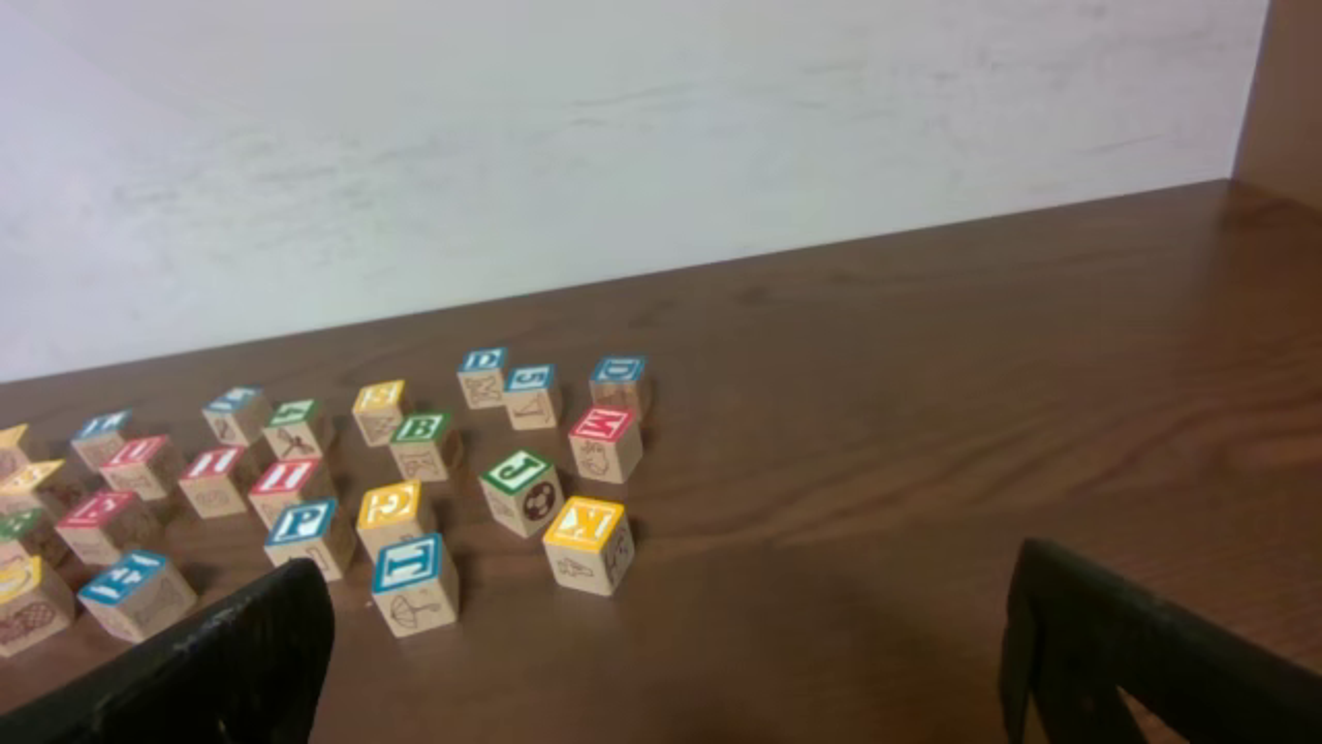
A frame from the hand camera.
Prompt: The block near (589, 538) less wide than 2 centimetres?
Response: Nope.

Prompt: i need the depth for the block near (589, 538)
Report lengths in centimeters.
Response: 30.0 centimetres, roughly.

